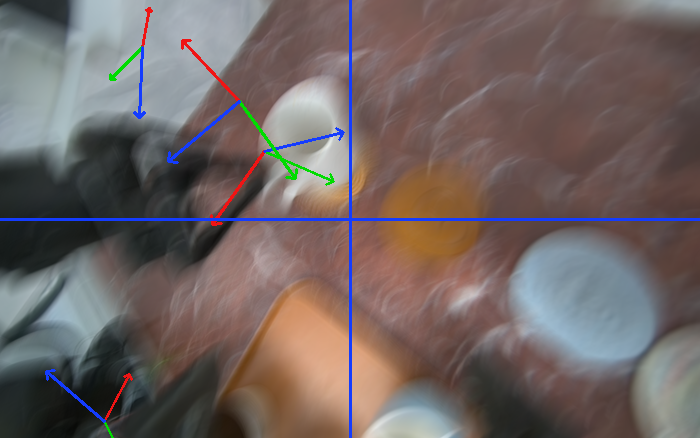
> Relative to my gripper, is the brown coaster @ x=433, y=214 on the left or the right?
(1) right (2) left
1
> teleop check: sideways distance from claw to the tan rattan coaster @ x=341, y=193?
Right by 0.5 cm
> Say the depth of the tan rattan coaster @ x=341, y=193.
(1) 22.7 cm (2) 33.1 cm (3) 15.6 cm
2
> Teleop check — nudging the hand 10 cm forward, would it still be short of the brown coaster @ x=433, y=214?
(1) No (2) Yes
2
